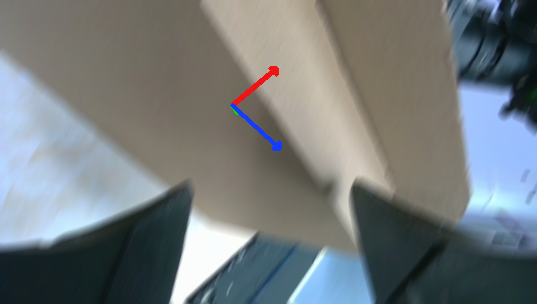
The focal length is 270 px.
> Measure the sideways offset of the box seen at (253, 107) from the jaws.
0.8cm left.
